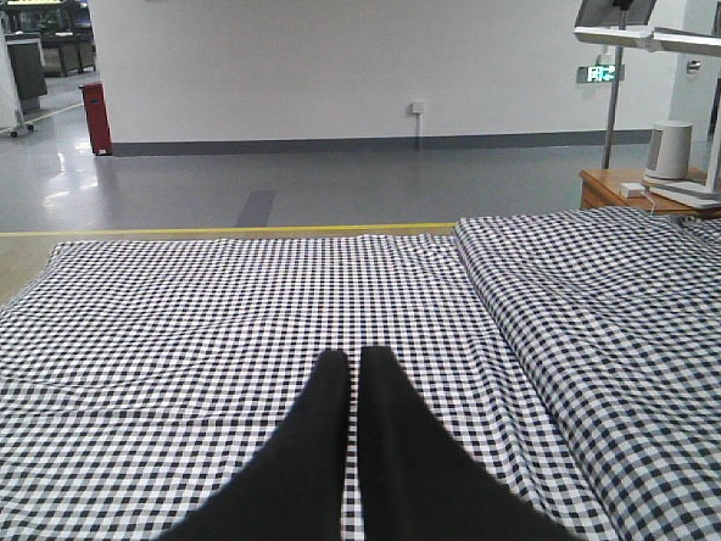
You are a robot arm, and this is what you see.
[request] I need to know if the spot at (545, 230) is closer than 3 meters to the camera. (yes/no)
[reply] yes
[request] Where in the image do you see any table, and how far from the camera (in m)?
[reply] (613, 188), 1.87 meters
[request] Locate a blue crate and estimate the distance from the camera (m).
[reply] not in the image
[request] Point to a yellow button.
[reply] no yellow button in this image
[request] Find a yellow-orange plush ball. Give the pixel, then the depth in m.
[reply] yellow-orange plush ball not found
